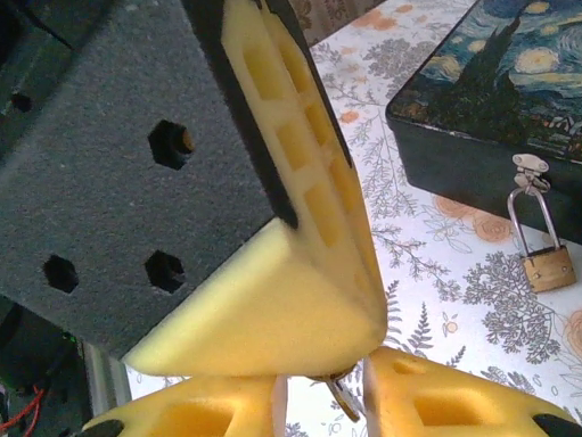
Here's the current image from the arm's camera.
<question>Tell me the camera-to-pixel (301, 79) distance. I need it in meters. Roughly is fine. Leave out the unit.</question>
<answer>0.09</answer>
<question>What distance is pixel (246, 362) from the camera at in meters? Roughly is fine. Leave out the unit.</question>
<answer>0.07</answer>
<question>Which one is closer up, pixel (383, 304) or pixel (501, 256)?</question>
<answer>pixel (383, 304)</answer>
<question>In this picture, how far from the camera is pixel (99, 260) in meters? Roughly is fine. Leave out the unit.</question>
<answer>0.06</answer>
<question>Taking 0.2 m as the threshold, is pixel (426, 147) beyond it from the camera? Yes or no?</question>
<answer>Yes.</answer>
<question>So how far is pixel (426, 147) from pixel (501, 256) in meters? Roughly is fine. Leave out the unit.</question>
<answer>0.10</answer>
